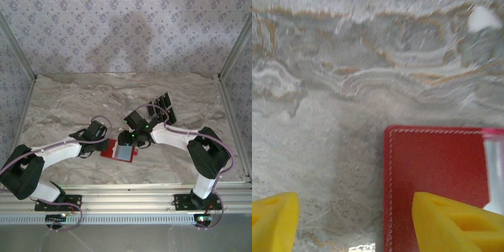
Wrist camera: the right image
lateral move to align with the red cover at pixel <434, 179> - Right: 4.5 cm.
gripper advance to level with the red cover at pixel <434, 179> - 2.5 cm.
